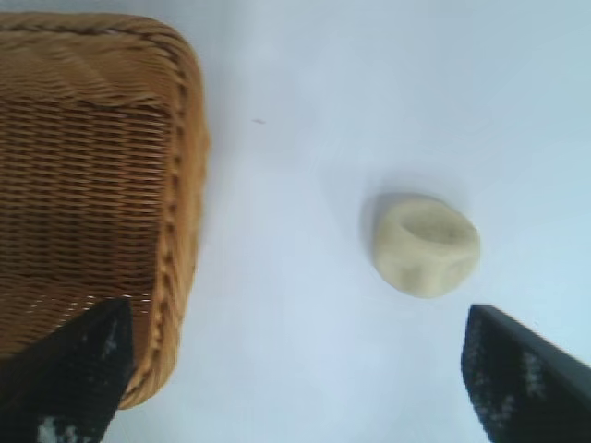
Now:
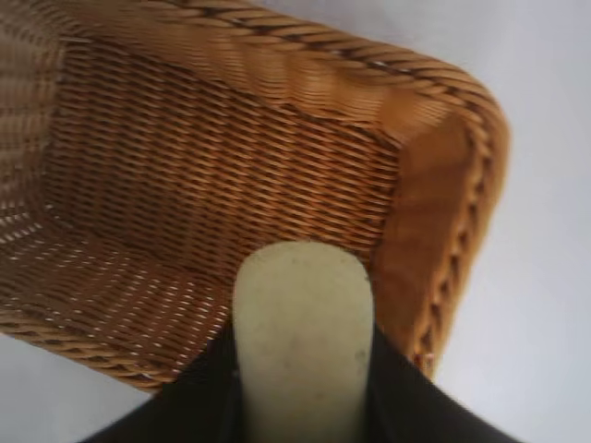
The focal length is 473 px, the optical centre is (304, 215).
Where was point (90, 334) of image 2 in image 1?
out of view
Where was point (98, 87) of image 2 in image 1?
out of view
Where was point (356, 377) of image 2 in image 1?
moved
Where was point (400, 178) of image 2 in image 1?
hidden
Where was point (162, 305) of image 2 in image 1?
out of view
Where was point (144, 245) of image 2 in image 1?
out of view
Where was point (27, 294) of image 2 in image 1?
out of view
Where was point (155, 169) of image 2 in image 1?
out of view
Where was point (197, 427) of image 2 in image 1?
on the gripper
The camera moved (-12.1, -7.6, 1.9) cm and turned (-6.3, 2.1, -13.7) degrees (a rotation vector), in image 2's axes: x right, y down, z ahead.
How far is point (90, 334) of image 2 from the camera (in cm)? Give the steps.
In image 1: out of view, so can't triangulate
Estimated depth: about 24.6 cm
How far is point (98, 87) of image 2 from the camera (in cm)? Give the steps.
In image 1: out of view, so can't triangulate
Estimated depth: about 28.6 cm
